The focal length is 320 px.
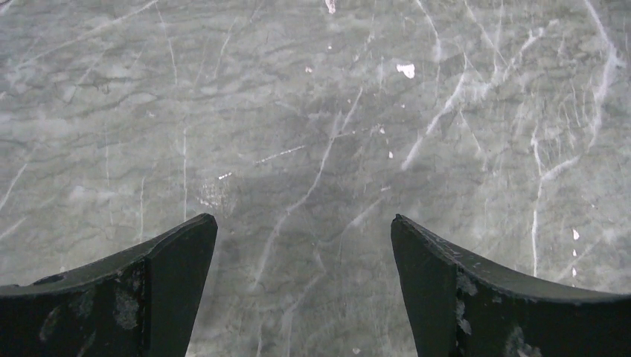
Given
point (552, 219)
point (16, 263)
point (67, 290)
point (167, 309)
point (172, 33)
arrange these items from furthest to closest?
point (172, 33), point (552, 219), point (16, 263), point (167, 309), point (67, 290)

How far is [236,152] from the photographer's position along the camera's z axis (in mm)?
183

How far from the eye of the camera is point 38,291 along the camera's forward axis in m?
0.059

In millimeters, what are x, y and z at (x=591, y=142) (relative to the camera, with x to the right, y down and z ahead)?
(171, -24, 196)

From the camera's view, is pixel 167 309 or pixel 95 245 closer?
pixel 167 309

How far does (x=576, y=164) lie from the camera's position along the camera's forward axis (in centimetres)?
19.1

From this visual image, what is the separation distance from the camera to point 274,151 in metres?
0.184

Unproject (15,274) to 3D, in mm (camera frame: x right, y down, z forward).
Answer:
(-147, 46, 156)

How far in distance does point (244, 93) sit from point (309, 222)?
0.089m

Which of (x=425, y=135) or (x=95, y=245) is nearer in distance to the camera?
(x=95, y=245)

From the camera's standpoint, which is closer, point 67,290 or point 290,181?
point 67,290

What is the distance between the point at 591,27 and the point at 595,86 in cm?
5.1

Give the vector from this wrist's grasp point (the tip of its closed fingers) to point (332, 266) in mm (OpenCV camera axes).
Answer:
(15, 27, 16)

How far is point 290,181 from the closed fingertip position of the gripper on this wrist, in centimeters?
3.5

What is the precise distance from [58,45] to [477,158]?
26.8 centimetres

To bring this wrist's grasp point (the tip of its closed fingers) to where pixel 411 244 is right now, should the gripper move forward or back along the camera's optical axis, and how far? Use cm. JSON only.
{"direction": "back", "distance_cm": 3.2}

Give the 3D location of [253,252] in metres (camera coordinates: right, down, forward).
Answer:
(-0.032, 0.037, 0.165)

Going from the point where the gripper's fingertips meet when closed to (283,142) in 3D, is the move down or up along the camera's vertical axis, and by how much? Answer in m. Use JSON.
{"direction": "up", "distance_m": 0.039}

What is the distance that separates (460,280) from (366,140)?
12.0 cm

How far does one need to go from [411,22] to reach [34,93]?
0.793 feet

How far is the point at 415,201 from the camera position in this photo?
0.586 ft

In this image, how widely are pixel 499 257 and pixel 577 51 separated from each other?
0.529 ft

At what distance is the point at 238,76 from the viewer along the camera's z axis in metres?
0.199

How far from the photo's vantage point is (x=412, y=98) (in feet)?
0.656

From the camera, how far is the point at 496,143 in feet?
0.632

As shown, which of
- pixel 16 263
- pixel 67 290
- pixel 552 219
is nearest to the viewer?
pixel 67 290

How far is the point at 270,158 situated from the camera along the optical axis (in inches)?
7.19
